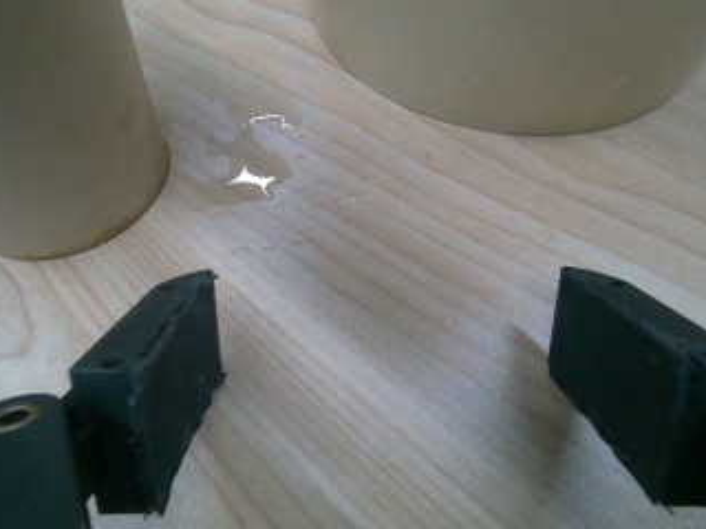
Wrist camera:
Q1. 11 inches: is the container at column 528, row 54 farther than that from the camera? True or false?
A1. false

Q2. Point to any cup.
A2. column 14, row 122

Q3. Between the point at column 133, row 131 and the point at column 393, row 159, which is at greater depth?
A3. the point at column 393, row 159

